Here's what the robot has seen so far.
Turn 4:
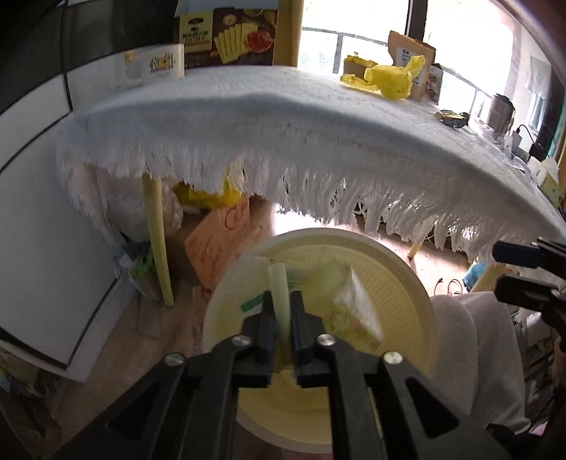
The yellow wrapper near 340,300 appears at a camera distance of 5 inches.
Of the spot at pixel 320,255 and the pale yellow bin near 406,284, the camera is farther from the spot at pixel 320,255.
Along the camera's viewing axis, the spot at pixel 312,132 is 7 inches out.
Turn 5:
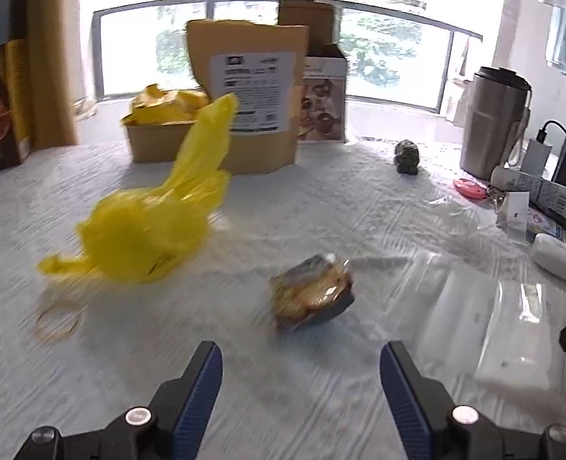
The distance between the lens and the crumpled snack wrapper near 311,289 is 8 inches.
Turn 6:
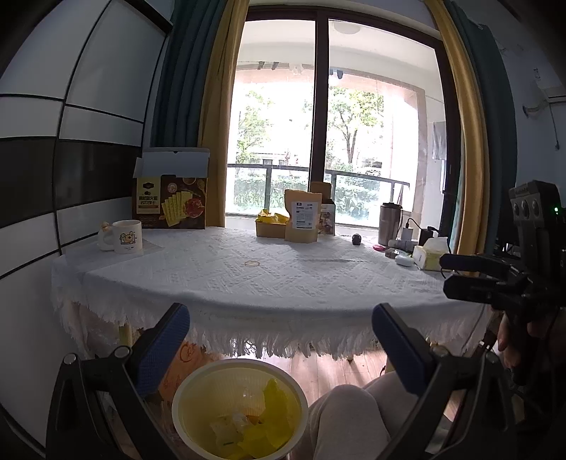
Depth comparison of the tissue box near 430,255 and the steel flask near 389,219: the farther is the steel flask.
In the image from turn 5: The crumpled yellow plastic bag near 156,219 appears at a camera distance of 8 inches.
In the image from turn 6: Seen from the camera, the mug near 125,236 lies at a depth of 20 inches.
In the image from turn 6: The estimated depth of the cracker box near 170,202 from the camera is 31 inches.
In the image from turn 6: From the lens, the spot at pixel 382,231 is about 31 inches away.
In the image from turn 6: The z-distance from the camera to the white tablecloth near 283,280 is 18 inches.
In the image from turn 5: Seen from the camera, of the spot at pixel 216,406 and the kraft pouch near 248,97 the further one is the kraft pouch near 248,97.
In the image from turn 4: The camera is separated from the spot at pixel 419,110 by 11 inches.
